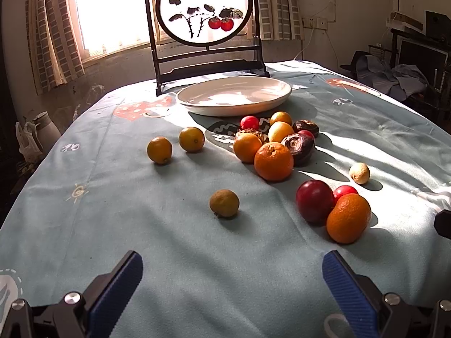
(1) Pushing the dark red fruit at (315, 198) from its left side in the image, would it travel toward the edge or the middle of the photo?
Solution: the edge
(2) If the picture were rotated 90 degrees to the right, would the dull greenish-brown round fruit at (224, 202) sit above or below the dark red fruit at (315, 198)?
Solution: above
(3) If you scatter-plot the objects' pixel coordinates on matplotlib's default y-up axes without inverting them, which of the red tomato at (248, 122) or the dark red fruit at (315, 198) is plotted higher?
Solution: the dark red fruit
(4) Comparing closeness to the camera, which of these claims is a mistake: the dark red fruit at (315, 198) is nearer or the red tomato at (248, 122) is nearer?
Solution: the red tomato is nearer
